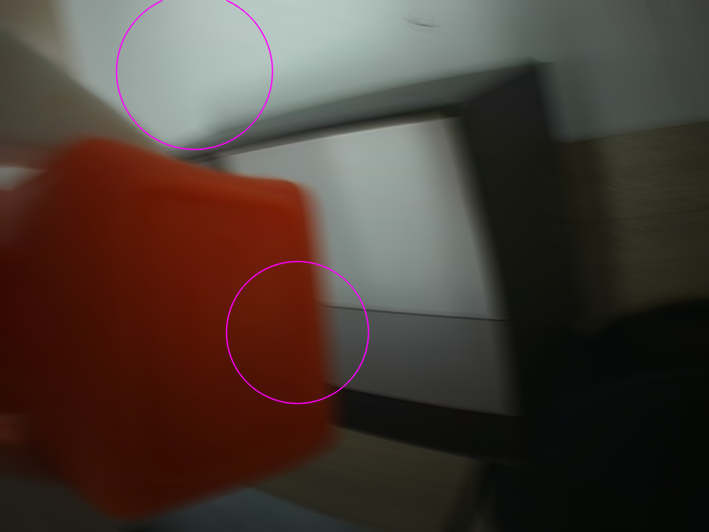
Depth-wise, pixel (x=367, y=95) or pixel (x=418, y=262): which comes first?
pixel (x=367, y=95)
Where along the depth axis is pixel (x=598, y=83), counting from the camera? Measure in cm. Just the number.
12.1
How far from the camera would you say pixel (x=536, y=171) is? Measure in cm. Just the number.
12.0
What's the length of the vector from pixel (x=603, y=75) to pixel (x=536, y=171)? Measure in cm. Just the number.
3.7
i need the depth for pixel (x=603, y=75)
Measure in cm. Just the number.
11.9
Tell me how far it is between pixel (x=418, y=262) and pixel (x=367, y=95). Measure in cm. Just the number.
6.8
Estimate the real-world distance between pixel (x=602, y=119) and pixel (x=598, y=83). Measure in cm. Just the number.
1.0
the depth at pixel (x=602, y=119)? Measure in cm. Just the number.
12.5
